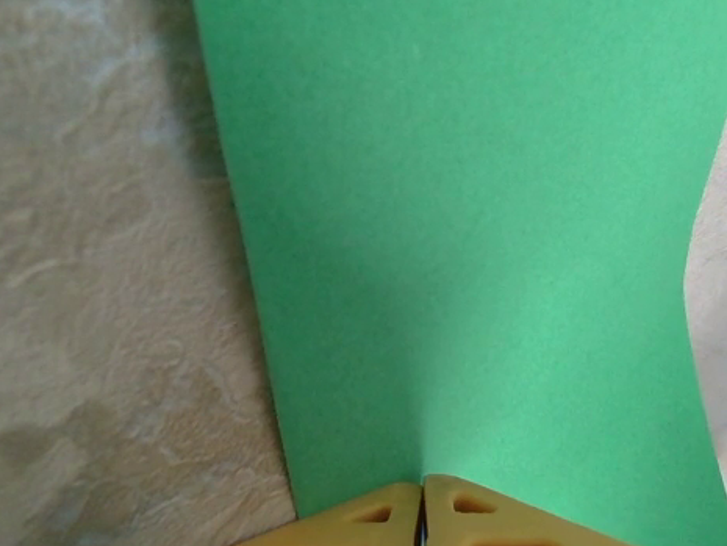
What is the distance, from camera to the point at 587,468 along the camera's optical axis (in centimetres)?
13.0

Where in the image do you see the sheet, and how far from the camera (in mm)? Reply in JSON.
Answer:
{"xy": [480, 191], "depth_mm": 78}

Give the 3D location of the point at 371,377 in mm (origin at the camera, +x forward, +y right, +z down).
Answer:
(77, 1, 13)

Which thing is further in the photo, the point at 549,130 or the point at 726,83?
the point at 726,83

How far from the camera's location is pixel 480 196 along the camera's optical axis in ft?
0.258

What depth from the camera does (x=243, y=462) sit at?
68 millimetres

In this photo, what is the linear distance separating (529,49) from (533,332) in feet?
0.146

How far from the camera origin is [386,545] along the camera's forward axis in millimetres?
70

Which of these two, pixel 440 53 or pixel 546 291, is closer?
pixel 440 53

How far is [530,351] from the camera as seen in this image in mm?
99

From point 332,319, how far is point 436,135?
0.025 meters

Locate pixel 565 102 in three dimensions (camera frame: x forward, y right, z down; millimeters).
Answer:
(83, 28, -24)

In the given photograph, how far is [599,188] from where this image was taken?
3.74 inches

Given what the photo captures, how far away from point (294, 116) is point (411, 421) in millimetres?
47

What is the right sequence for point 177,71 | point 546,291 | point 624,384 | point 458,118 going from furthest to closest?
point 624,384, point 546,291, point 458,118, point 177,71

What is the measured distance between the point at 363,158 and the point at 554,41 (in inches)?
1.29

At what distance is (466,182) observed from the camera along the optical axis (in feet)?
0.251

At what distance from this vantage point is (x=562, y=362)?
0.107 metres
